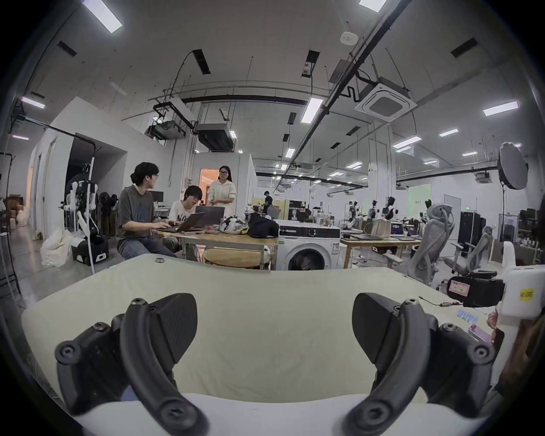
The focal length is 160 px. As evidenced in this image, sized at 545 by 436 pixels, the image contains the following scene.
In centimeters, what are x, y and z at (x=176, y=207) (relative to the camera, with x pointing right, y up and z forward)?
(-112.8, 13.1, 168.1)

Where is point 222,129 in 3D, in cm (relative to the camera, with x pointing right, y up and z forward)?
(-157.1, 279.3, 443.7)

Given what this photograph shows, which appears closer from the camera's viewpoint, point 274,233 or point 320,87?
point 274,233

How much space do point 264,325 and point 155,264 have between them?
0.795 metres

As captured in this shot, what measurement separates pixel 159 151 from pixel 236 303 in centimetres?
613.7

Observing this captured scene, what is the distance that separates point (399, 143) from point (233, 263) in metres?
5.855

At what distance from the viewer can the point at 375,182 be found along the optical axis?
18.616 ft

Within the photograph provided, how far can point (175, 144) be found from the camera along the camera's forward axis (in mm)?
5003

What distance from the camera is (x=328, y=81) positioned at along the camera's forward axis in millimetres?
3746

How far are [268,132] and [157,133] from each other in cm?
528.6

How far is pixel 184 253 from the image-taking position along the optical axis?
140.2cm

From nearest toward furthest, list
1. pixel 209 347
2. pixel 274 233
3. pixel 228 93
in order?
pixel 209 347
pixel 274 233
pixel 228 93

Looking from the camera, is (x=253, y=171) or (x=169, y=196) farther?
(x=253, y=171)

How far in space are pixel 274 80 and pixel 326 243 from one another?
17.648ft

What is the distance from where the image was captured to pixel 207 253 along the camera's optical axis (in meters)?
1.704

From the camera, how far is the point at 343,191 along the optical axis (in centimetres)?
794.2

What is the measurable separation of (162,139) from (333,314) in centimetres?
692.4

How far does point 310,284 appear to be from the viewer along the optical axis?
0.861m

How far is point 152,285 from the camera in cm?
59.2

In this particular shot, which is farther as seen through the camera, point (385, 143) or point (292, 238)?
point (385, 143)

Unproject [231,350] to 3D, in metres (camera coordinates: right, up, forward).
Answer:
(-0.117, -0.375, 0.348)

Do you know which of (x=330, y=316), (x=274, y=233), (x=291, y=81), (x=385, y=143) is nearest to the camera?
(x=330, y=316)

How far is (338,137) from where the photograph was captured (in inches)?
299.78
